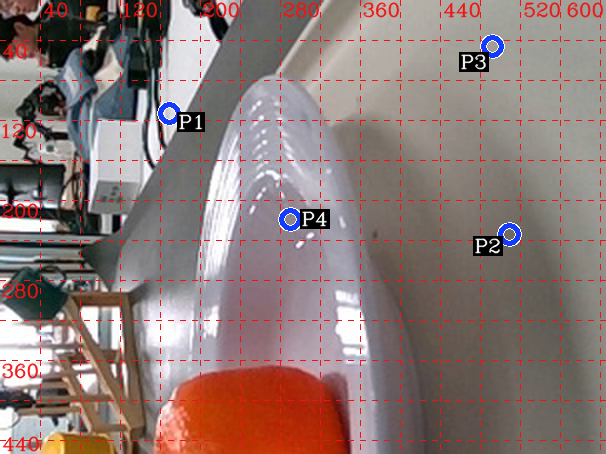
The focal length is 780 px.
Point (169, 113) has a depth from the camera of 84.2 cm.
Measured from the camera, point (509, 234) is 16.8 cm away.
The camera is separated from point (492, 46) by 17.8 cm.
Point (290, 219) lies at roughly 27.8 cm from the camera.
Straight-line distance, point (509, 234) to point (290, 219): 12.0 cm.
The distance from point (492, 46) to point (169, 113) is 69.5 cm.
